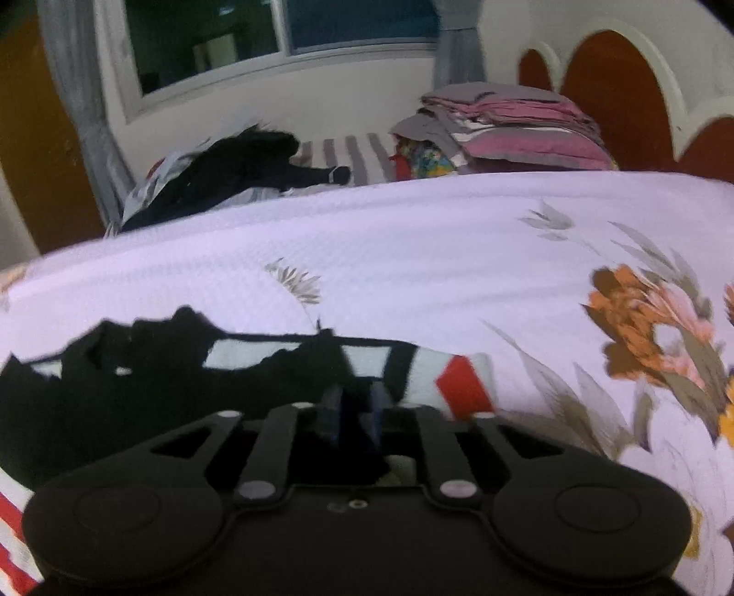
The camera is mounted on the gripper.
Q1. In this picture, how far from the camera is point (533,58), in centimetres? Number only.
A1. 108.2

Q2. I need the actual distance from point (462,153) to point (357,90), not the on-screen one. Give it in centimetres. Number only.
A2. 95.2

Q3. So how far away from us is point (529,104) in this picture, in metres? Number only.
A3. 0.699

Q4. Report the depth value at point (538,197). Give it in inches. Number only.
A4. 11.8

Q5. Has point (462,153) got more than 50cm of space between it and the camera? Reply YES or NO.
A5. YES.

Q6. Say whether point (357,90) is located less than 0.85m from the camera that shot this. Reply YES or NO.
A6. NO.

